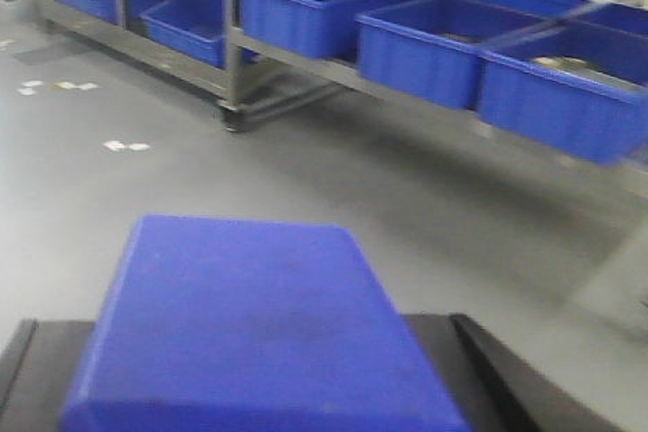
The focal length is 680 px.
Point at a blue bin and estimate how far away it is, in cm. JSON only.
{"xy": [254, 393], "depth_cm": 7.8}
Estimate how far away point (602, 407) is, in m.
1.403
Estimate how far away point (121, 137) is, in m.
2.358
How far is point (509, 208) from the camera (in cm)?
203.5
